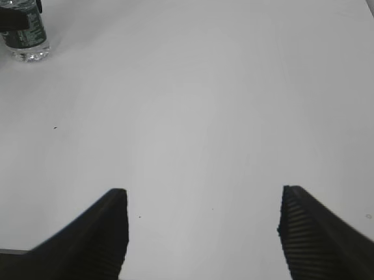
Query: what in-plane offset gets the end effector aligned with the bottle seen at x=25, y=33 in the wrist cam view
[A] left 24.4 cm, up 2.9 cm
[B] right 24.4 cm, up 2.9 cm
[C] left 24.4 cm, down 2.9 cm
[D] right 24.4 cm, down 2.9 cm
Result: [A] left 24.4 cm, up 2.9 cm
